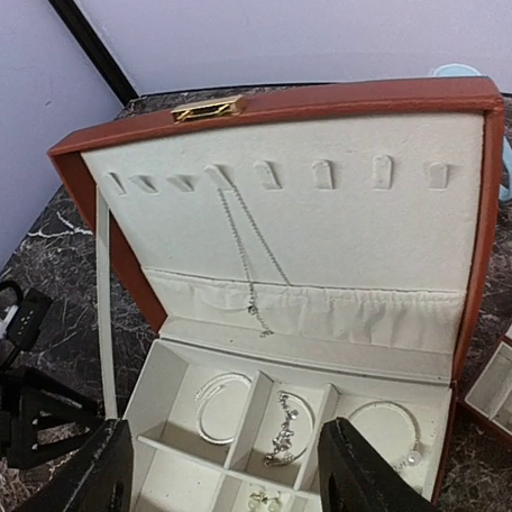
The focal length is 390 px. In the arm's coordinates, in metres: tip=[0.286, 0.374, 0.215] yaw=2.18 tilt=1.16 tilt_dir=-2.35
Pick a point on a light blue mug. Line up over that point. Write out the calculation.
Light blue mug: pixel (508, 197)
Going straight down, the gripper lands at: (331, 475)
Error right in the picture ≈ 0.202 m
Error up in the picture ≈ 0.190 m
Picture right, in the arm's axes = (cos(yaw), sin(yaw)) = (cos(2.18), sin(2.18)) = (-0.572, 0.820)
Picture up, in the arm's axes = (-sin(yaw), cos(yaw)) = (-0.820, -0.572)
Move = error right · picture right + error up · picture up = 0.202 · (-0.572, 0.820) + 0.190 · (-0.820, -0.572) = (-0.271, 0.057) m
Target = tip + move = (0.286, 0.374) + (-0.271, 0.057) = (0.015, 0.431) m
Distance to move = √((-0.271)² + 0.057²) = 0.277 m
Lined up before the move (within 0.02 m)? 0.277 ≥ 0.02, so no
